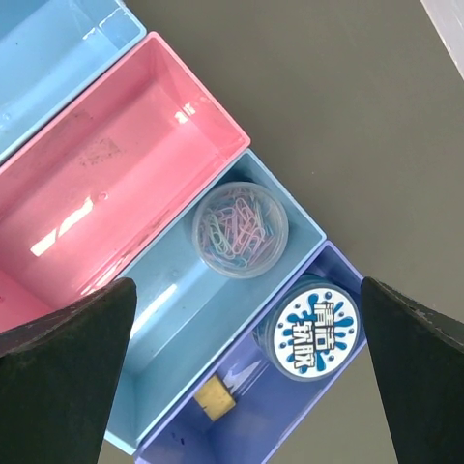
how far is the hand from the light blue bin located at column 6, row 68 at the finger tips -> 209 mm from the fingertips.
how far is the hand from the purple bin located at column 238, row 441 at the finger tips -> 170 mm from the fingertips.
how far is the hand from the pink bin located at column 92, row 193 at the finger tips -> 154 mm from the fingertips.
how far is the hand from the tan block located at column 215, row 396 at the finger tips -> 170 mm from the fingertips.
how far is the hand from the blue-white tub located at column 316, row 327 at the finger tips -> 102 mm from the fingertips.
